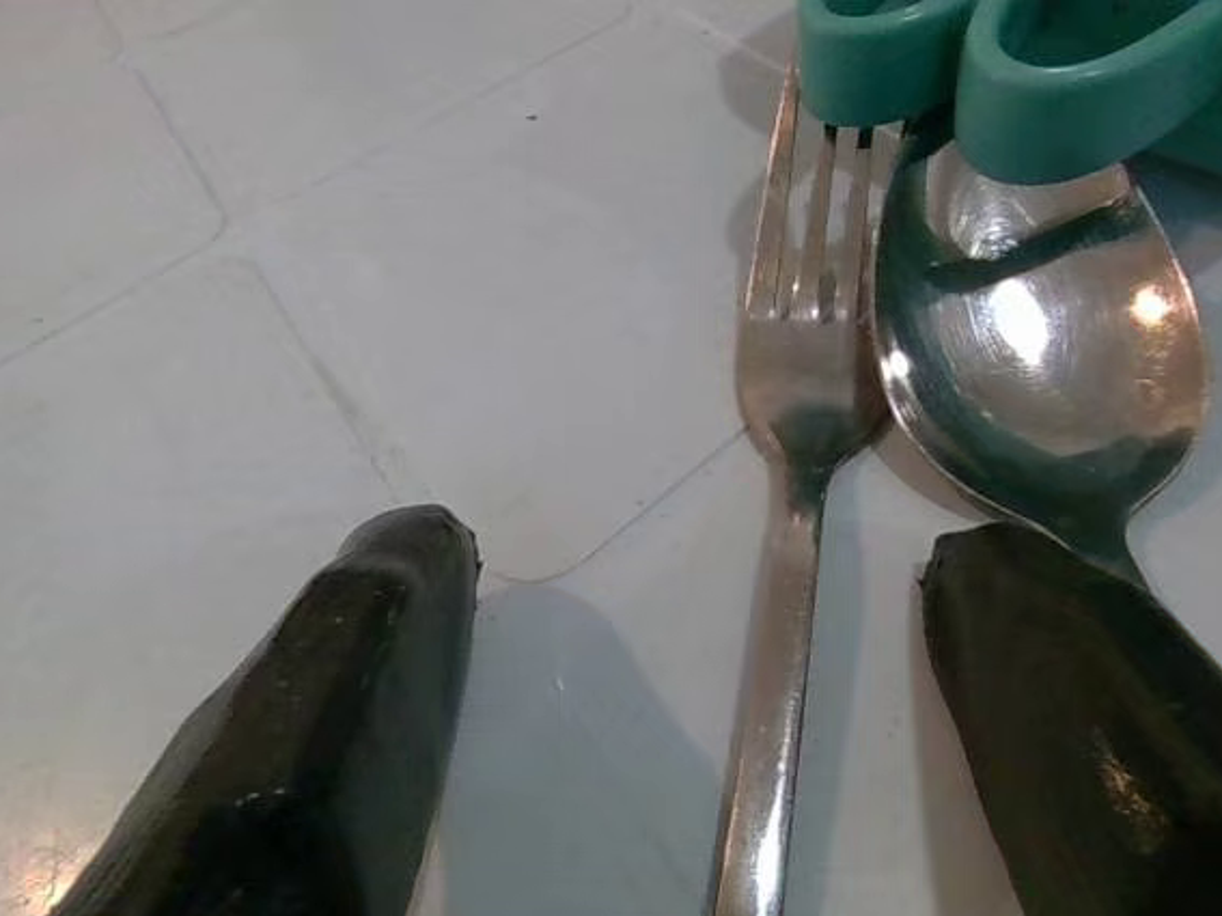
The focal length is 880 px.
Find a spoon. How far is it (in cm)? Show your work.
Pixel: (1039, 345)
Endpoints: (876, 313), (1205, 394)
Size in pixels = sqrt((1205 - 876)**2 + (394 - 313)**2) = 339 px
Real size ~ 3.9 cm
Depth = focal length * real size / size in pixels = 880 * 3.9 / 339 = 10.1 cm
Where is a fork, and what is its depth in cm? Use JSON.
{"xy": [811, 399], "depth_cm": 11.6}
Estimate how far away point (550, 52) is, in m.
0.186
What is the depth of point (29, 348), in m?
0.147
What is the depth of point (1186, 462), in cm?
10.0
